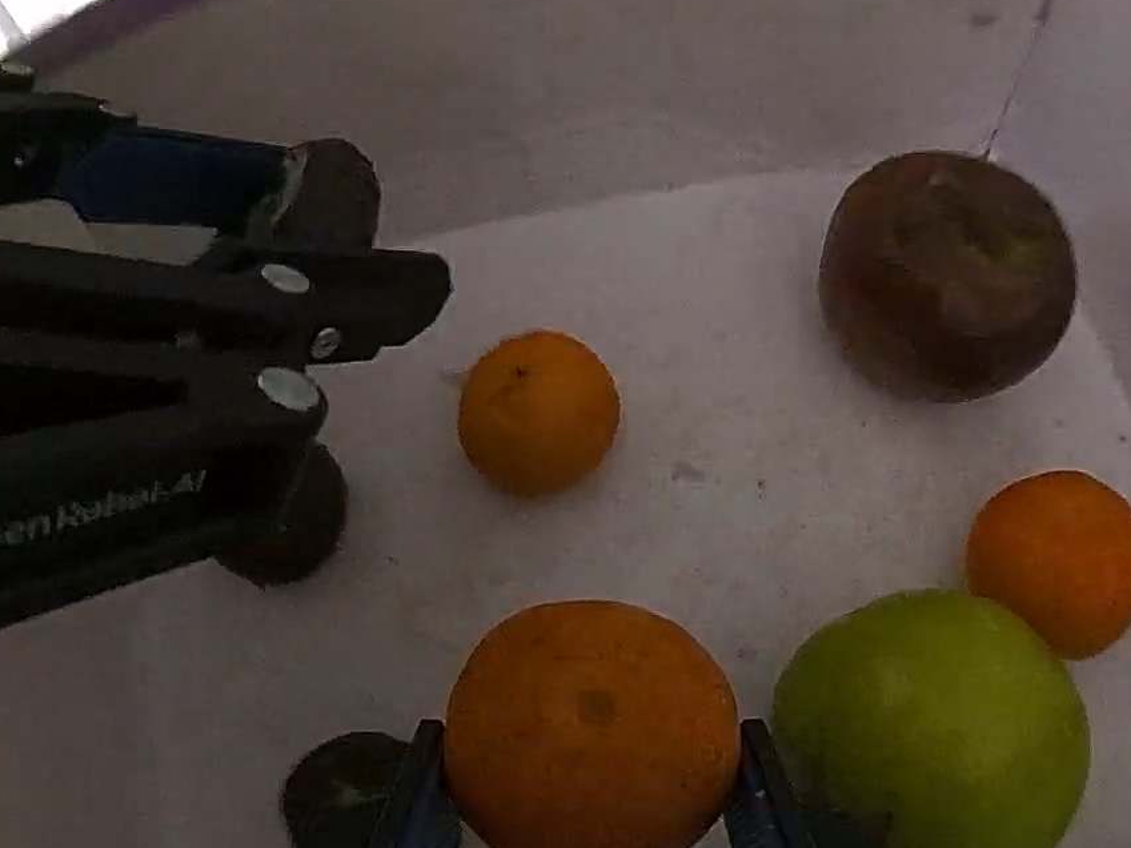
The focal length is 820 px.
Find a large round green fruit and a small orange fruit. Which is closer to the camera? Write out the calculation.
Large round green fruit: at (929, 715), depth ≈ 13.0 cm
Small orange fruit: at (588, 720), depth ≈ 10.1 cm
Compare the depths: 10.1 < 13.0
Closer to the camera: small orange fruit
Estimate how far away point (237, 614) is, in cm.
20.4
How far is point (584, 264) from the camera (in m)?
0.231
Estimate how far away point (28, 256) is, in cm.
7.0
